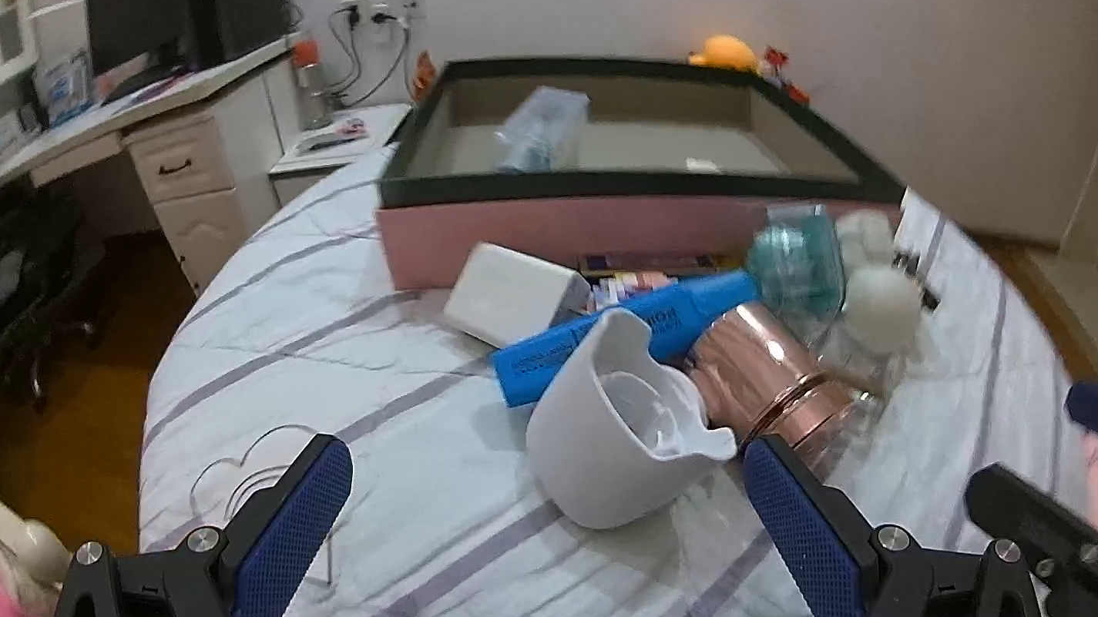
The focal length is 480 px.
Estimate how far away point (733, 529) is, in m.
0.135
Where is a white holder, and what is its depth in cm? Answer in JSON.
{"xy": [616, 438], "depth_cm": 11.9}
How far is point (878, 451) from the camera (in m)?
0.150
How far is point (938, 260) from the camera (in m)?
0.247
